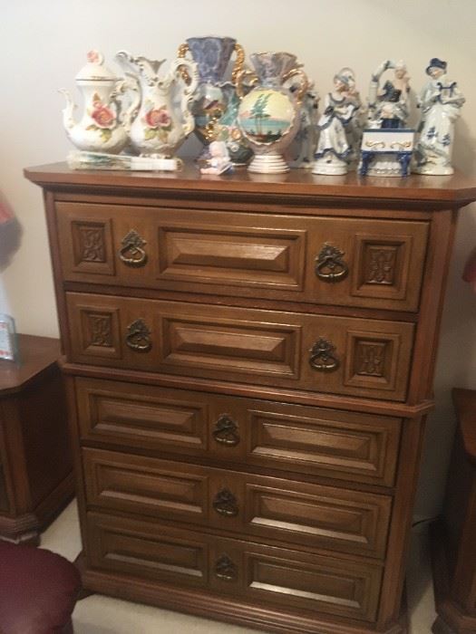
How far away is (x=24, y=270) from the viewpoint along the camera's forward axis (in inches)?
79.7

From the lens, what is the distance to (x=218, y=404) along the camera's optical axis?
4.57ft

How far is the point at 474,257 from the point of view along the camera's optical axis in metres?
1.50

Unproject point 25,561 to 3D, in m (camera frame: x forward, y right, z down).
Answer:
(1.06, -0.39, 0.45)

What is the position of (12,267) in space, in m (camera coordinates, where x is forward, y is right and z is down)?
(2.03, -0.80, -0.17)

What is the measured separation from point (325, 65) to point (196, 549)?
136cm

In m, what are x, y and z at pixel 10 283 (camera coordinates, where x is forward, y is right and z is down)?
(2.06, -0.82, -0.12)

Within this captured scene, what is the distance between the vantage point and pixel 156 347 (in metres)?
1.38

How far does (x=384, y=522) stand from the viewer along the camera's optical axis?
54.7 inches

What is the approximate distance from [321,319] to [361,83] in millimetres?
702

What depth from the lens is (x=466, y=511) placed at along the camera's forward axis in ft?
4.92

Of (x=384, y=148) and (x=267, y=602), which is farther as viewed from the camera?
(x=267, y=602)

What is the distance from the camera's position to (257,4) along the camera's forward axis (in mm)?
1533

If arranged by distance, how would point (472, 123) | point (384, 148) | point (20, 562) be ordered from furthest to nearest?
point (472, 123), point (384, 148), point (20, 562)

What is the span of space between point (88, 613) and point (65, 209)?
116cm

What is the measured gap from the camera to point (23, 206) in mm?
1938

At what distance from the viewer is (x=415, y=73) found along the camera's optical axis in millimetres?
1495

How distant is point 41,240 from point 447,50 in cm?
138

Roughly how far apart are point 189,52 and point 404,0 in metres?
0.56

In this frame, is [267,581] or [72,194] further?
[267,581]

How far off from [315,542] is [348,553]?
3.4 inches

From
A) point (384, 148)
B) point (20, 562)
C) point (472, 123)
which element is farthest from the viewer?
point (472, 123)

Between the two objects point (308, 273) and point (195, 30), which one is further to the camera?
point (195, 30)
